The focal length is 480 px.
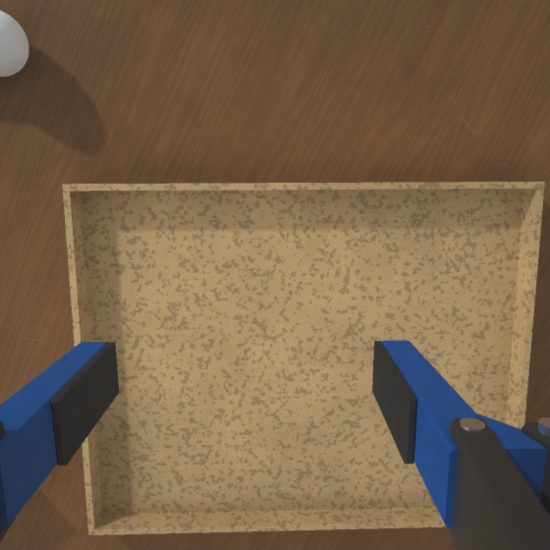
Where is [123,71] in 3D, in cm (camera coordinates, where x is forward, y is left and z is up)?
(23.8, 7.5, 10.0)

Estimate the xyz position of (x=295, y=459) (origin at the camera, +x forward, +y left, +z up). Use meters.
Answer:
(0.271, -0.011, -0.103)

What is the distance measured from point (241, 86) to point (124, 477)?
0.22m

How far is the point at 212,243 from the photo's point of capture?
250 mm

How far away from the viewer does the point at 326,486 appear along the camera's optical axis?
0.27 m

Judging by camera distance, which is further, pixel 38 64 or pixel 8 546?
pixel 8 546

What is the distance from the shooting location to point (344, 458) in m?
0.27

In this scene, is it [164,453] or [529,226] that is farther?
[164,453]

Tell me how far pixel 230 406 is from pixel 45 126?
173 mm

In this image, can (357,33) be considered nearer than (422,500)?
Yes

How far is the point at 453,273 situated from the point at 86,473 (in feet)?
0.72

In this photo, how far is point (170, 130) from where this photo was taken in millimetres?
244

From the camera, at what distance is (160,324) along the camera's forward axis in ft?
0.84

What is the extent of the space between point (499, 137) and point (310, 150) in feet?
0.32

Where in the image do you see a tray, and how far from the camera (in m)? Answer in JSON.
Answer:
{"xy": [289, 342], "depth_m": 0.260}

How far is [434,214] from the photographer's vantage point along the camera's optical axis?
251 millimetres

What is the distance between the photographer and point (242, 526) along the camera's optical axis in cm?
26.3

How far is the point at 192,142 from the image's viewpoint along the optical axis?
0.803 ft
